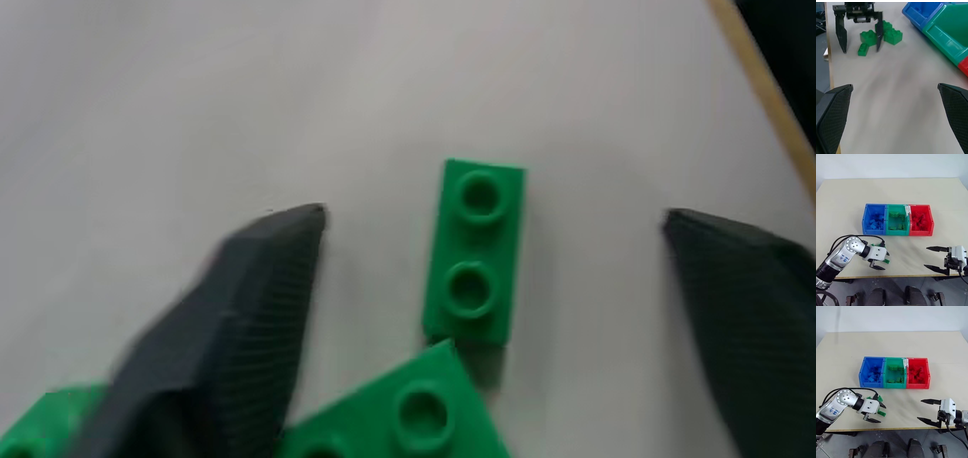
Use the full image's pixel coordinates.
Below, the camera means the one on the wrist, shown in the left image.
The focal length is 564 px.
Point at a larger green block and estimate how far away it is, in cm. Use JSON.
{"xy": [414, 451], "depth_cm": 7.8}
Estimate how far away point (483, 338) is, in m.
0.09
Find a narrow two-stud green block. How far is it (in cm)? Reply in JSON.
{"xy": [476, 252], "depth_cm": 9.7}
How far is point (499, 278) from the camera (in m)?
0.10
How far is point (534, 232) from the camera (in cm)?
10.4
